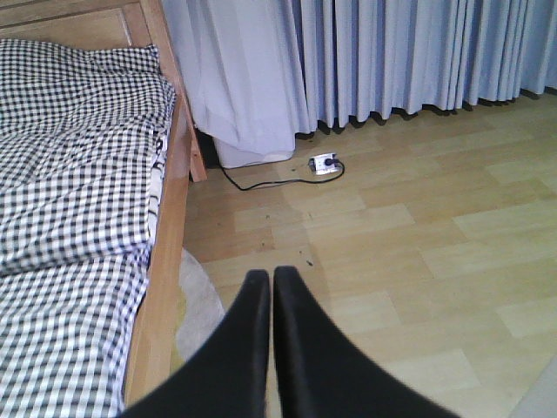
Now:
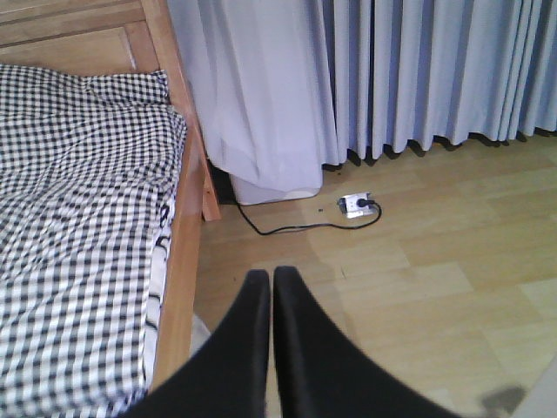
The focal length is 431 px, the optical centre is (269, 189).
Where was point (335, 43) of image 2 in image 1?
[302, 24]
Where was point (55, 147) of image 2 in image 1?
[66, 105]
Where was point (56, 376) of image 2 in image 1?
[86, 232]
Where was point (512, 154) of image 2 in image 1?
[459, 121]
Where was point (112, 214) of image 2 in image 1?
[119, 141]
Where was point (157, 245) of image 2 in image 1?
[155, 166]
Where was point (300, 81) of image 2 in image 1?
[272, 56]
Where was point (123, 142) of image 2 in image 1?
[122, 100]
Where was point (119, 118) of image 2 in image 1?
[119, 82]
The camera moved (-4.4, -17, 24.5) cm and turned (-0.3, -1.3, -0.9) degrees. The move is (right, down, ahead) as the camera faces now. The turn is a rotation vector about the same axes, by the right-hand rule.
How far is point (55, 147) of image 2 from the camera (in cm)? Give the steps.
Same point in image 1: (66, 105)
Lens distortion: small
Without the rotation = (66, 105) rotated by (0.3, 1.3, 0.9) degrees = (79, 100)
Disparity in y = 100 - 147 = -47 px
Pixels from centre = 100 - 189 = -89 px
Depth = (focal length * move down - pixels from centre * move ahead) / disparity = (431 * (-17) - (-89) * 24.5) / (-47) = (-7327 - (-2180.5)) / (-47) = -5146.5 / (-47) = 109.5 cm
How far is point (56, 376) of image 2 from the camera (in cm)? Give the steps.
Same point in image 1: (86, 232)
Lens distortion: small
Without the rotation = (86, 232) rotated by (0.3, 1.3, 0.9) degrees = (97, 227)
Disparity in y = 227 - 376 = -149 px
Pixels from centre = 227 - 189 = 38 px
Depth = (focal length * move down - pixels from centre * move ahead) / disparity = (431 * (-17) - 38 * 24.5) / (-149) = (-7327 - 931) / (-149) = -8258 / (-149) = 55.4 cm
